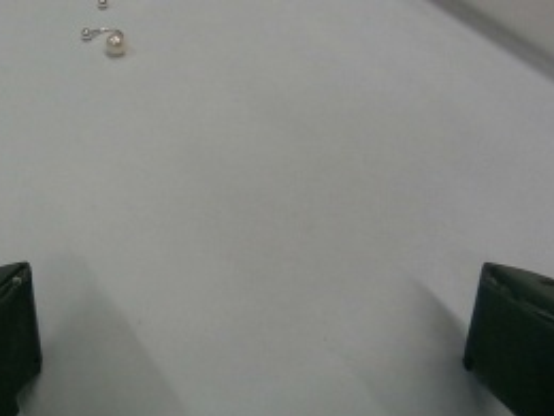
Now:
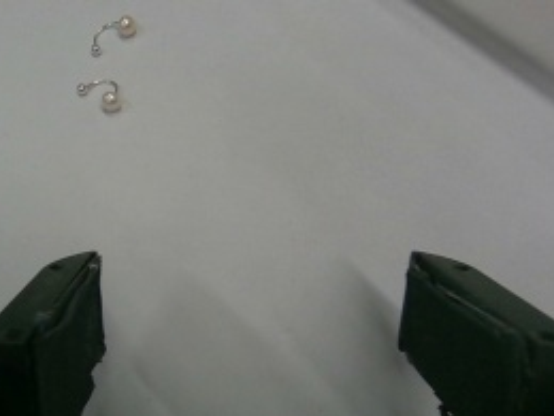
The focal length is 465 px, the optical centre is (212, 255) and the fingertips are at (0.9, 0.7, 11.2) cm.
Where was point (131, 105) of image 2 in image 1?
[135, 52]
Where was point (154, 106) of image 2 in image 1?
[159, 54]
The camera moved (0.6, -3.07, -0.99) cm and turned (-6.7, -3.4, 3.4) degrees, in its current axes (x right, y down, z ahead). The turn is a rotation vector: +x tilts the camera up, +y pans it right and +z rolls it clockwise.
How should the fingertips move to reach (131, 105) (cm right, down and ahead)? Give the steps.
In image 1: (135, 52)
Lens distortion: small
Corrected for the turn = (135, 52) rotated by (6.7, 3.4, -3.4) degrees = (145, -10)
Shift in y = -10 − 105 = -115 px
Pixels from centre = -10 − 255 = -265 px
Depth = (focal length × move down − pixels from centre × move ahead) ÷ shift = (465 × (-3.07) − (-265) × (-0.99)) ÷ (-115) = (-1427.55 − 262.35) ÷ (-115) = -1689.9 ÷ (-115) = 14.7 cm
Right of the camera = (x − centre x) × depth ÷ focal length = (131 − 212) × 14.7 ÷ 465 = -2.6 cm
Down from the camera = (y − centre y) × depth ÷ focal length = (105 − 255) × 14.7 ÷ 465 = -4.7 cm
Offset = (right, down, depth) − fingertips = (-2.6, -4.7, 14.7) − (0.9, 0.7, 11.2) = (-3.5, -5.4, 3.5) cm
If I closed now, would that point be between the fingertips? no
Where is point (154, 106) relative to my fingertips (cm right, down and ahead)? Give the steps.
In image 1: (159, 54)
Lens distortion: small
Corrected for the turn = (159, 54) rotated by (6.7, 3.4, -3.4) degrees = (170, -10)
Shift in y = -10 − 106 = -116 px
Pixels from centre = -10 − 255 = -265 px
Depth = (focal length × move down − pixels from centre × move ahead) ÷ shift = (465 × (-3.07) − (-265) × (-0.99)) ÷ (-116) = (-1427.55 − 262.35) ÷ (-116) = -1689.9 ÷ (-116) = 14.6 cm
Right of the camera = (x − centre x) × depth ÷ focal length = (154 − 212) × 14.6 ÷ 465 = -1.8 cm
Down from the camera = (y − centre y) × depth ÷ focal length = (106 − 255) × 14.6 ÷ 465 = -4.7 cm
Offset = (right, down, depth) − fingertips = (-1.8, -4.7, 14.6) − (0.9, 0.7, 11.2) = (-2.7, -5.4, 3.4) cm
If I closed now, would that point be between the fingertips? no
